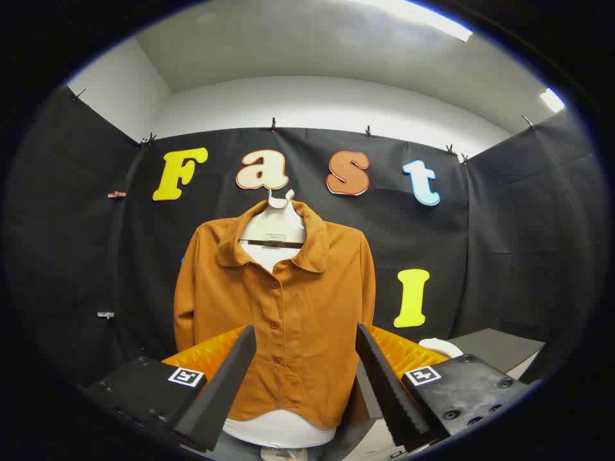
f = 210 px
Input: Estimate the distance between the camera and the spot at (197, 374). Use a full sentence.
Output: The camera sees the spot at (197, 374) at a depth of 5.8 centimeters.
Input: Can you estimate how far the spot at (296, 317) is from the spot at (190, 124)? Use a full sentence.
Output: Between the spot at (190, 124) and the spot at (296, 317), the distance is 130.9 centimeters.
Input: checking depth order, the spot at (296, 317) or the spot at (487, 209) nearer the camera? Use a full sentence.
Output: Checking the spot at (296, 317) against the spot at (487, 209), the one with less depth is the spot at (296, 317).
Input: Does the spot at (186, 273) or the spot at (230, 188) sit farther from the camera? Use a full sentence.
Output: Of the spot at (186, 273) and the spot at (230, 188), the camera is farther from the spot at (230, 188).
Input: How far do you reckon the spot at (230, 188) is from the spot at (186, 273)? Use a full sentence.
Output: The distance separating the spot at (230, 188) and the spot at (186, 273) is roughly 56.9 centimeters.
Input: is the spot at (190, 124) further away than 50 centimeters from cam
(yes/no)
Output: yes
